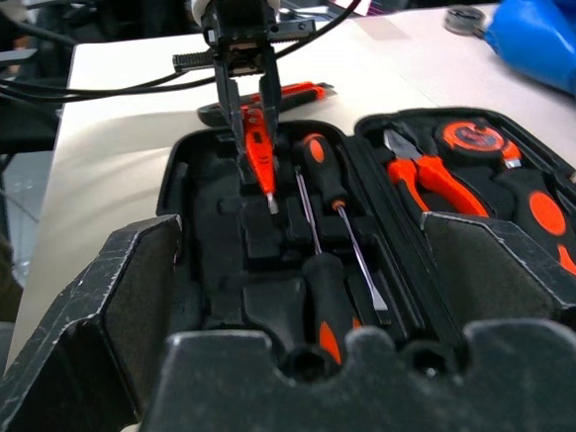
**Distance to point (309,30) exceeds distance to point (560,238) by how much (m)?**
0.041 m

**Given 0.54 m, is point (261,128) nearer the camera than that? Reply YES or NO.**
YES

**Please report the distance between the lens and point (442,273). Report lengths in m.**
0.094 m

**Along the viewing direction, how far away is point (228,77) (m)?**
0.256 m

**How long would a straight line from point (331,234) to point (309,30) be (m)?**
0.144 m

**Find the depth of point (331,234). Report lengths in m.**
0.238 m

